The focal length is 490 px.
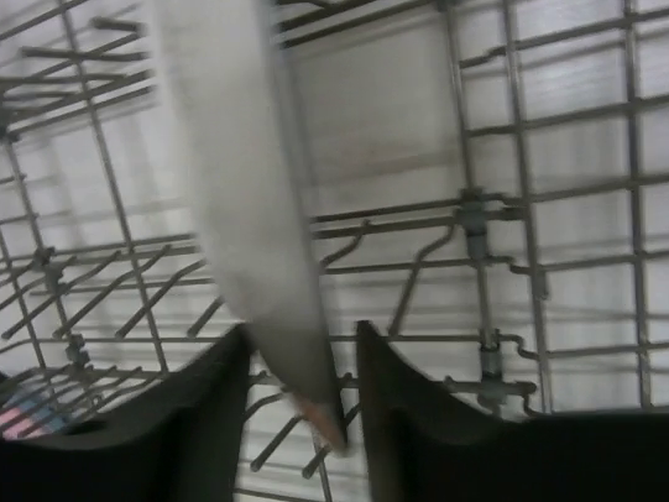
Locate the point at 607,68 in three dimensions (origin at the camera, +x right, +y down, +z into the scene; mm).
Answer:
(115, -77, 210)

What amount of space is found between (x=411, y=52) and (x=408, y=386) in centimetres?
19.3

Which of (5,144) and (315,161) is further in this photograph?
(5,144)

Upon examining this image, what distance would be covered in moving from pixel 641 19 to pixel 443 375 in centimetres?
19.6

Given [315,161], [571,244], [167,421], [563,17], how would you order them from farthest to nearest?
[315,161] → [571,244] → [563,17] → [167,421]

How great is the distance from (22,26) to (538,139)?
0.334m

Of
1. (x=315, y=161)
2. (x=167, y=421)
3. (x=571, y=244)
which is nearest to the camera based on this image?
(x=167, y=421)

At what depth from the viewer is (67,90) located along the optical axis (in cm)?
33.2

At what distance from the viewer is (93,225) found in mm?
361

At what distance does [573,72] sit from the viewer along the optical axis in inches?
8.49

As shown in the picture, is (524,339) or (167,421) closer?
(167,421)

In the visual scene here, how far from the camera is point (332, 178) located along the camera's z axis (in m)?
0.270

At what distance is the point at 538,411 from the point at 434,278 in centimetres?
9.2

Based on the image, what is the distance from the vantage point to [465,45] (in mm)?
228

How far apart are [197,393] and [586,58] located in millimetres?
211

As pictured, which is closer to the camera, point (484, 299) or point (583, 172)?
point (583, 172)

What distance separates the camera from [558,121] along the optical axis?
0.731 ft

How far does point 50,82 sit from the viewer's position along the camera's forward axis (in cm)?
33.5

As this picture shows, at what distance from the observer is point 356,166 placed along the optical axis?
10.41 inches

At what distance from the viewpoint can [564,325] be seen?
0.250 meters

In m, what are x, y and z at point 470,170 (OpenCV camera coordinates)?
(0.067, -0.040, 0.243)

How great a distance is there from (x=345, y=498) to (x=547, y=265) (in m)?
0.220

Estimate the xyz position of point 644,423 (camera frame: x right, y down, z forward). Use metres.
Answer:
(0.021, 0.012, 0.033)
